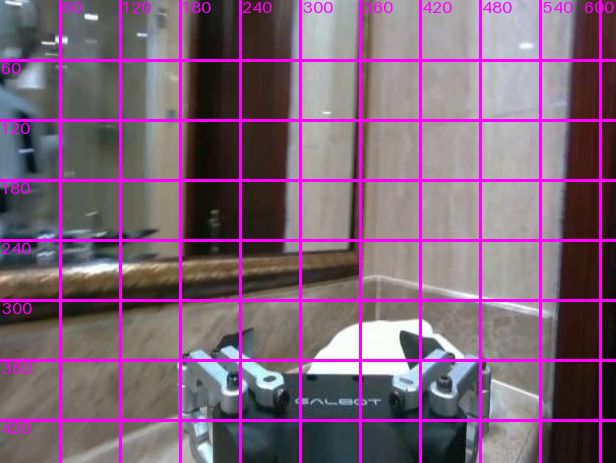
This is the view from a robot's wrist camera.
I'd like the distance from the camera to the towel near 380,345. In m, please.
About 0.535m.
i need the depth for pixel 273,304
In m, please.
About 0.570m.
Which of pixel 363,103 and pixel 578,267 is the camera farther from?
Pixel 363,103.
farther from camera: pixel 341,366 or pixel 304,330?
Pixel 304,330.
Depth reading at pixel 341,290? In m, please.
About 0.711m.
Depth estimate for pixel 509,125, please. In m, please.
About 0.646m.
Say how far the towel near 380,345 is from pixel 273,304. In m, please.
About 0.194m.
